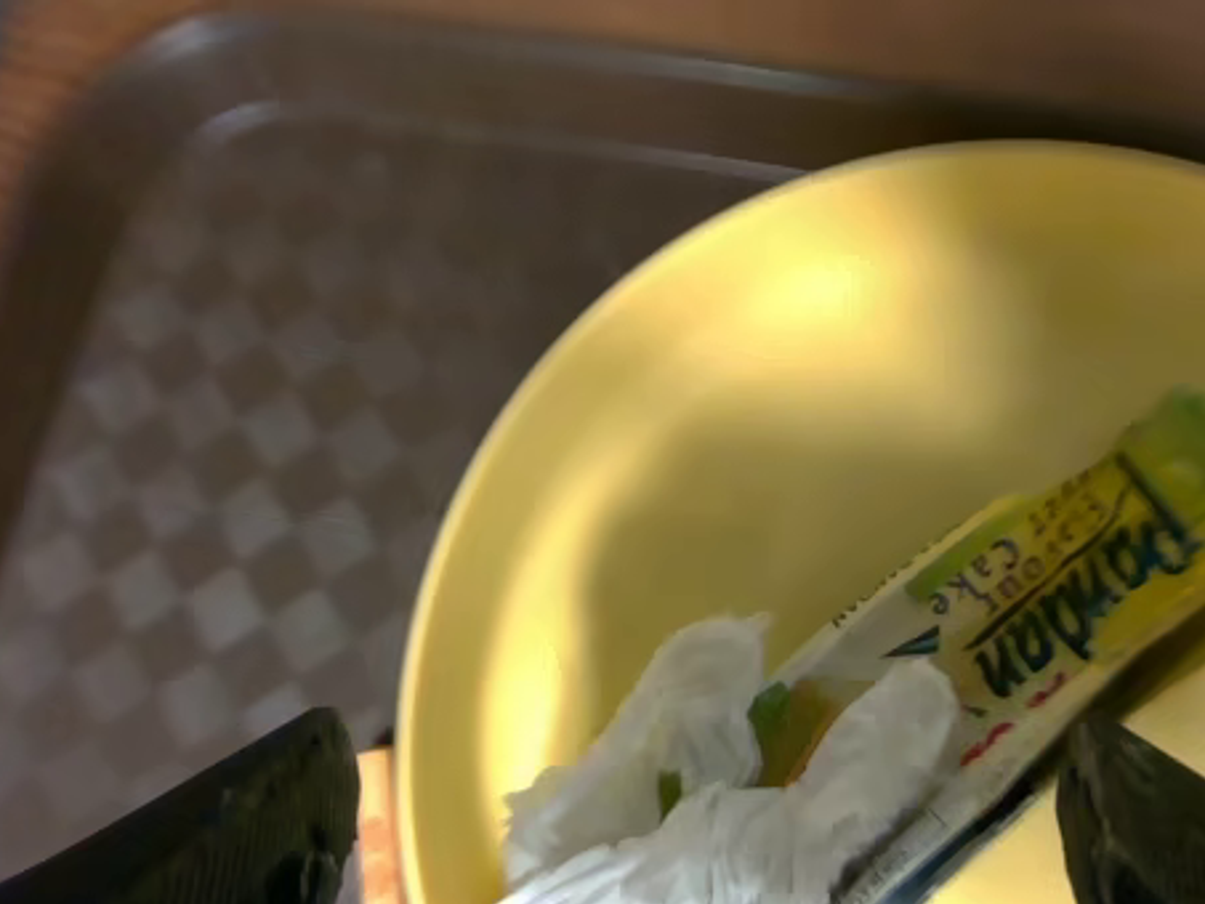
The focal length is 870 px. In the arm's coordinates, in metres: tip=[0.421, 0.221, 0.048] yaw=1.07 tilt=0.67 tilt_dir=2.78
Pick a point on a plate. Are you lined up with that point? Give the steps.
Plate: pixel (884, 349)
Going straight down, the gripper lands at: (720, 764)
Gap right in the picture ≈ 0.027 m
Gap up in the picture ≈ 0.069 m
Picture right, in the arm's axes = (cos(yaw), sin(yaw)) = (cos(1.07), sin(1.07)) = (0.480, 0.877)
Picture up, in the arm's axes = (-sin(yaw), cos(yaw)) = (-0.877, 0.480)
Move = gap right · picture right + gap up · picture up = 0.027 · (0.480, 0.877) + 0.069 · (-0.877, 0.480) = (-0.048, 0.057) m
New position = tip + move = (0.421, 0.221) + (-0.048, 0.057) = (0.373, 0.278) m
Distance to move = √((-0.048)² + 0.057²) = 0.075 m
Lined up (within 0.02 m)? 0.075 ≥ 0.02, so no
